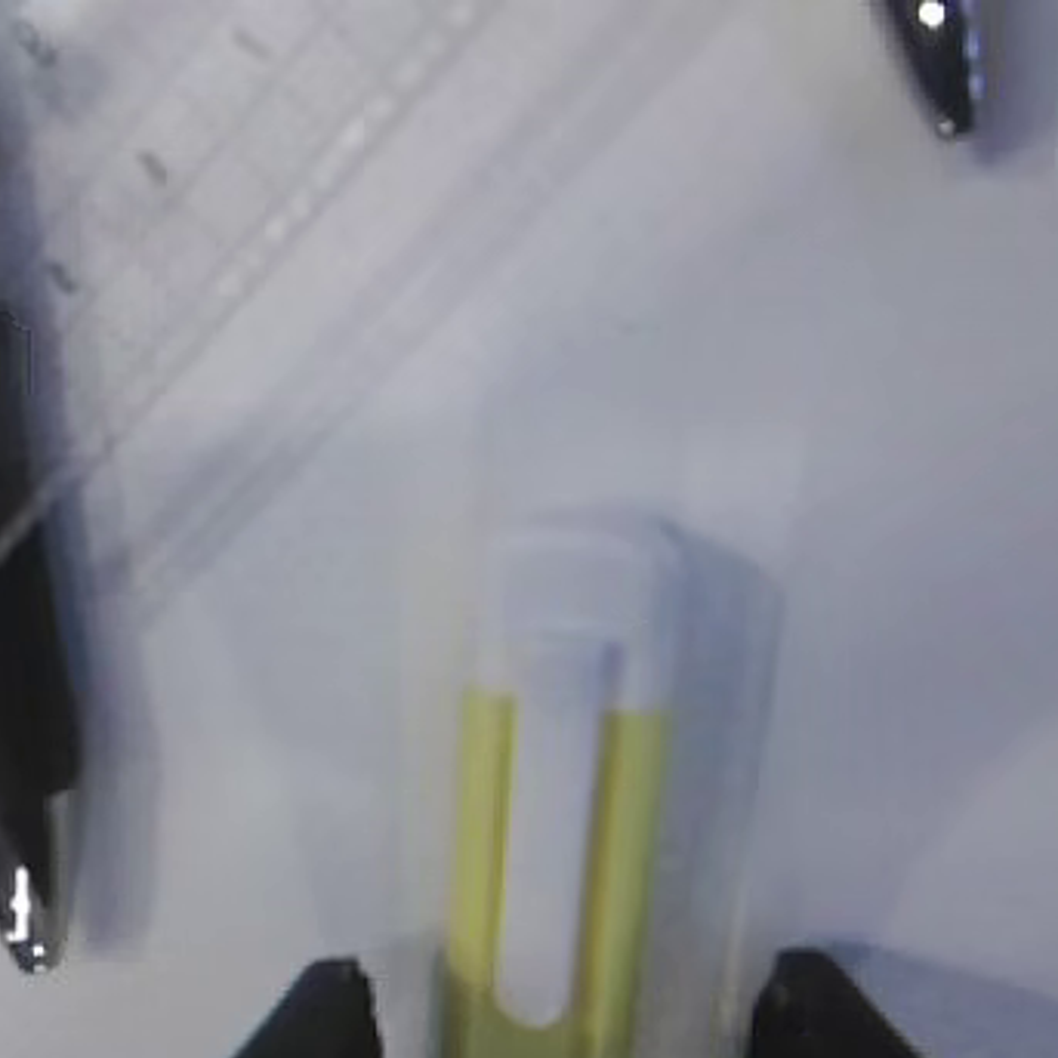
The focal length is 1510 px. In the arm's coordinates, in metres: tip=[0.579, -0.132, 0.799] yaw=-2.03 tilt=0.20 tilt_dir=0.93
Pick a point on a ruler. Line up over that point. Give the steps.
Ruler: pixel (161, 276)
Going straight down, the gripper lands at: (551, 997)
Gap right in the picture ≈ -0.029 m
Gap up in the picture ≈ 0.055 m
Picture right, in the arm's axes = (cos(yaw), sin(yaw)) = (cos(-2.03), sin(-2.03)) = (-0.443, -0.896)
Picture up, in the arm's axes = (-sin(yaw), cos(yaw)) = (0.896, -0.443)
Move = gap right × picture right + gap up × picture up = -0.029 × (-0.443, -0.896) + 0.055 × (0.896, -0.443) = (0.062, 0.002) m
Target = tip + move = (0.579, -0.132) + (0.062, 0.002) = (0.641, -0.130) m
Length of the move = √(0.062² + 0.002²) = 0.062 m
Lined up to begin with (within 0.02 m)? 0.062 ≥ 0.02, so no
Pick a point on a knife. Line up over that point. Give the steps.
Knife: pixel (556, 831)
Going straight down, the gripper lands at: (551, 997)
Gap right in the picture ≈ 0.001 m
Gap up in the picture ≈ 0.017 m
Picture right, in the arm's axes = (cos(yaw), sin(yaw)) = (cos(-2.03), sin(-2.03)) = (-0.443, -0.896)
Picture up, in the arm's axes = (-sin(yaw), cos(yaw)) = (0.896, -0.443)
Move = gap right × picture right + gap up × picture up = 0.001 × (-0.443, -0.896) + 0.017 × (0.896, -0.443) = (0.015, -0.008) m
Target = tip + move = (0.579, -0.132) + (0.015, -0.008) = (0.594, -0.140) m
Length of the move = √(0.015² + (-0.008)²) = 0.017 m
Lined up to begin with (within 0.02 m)? 0.017 < 0.02, so yes
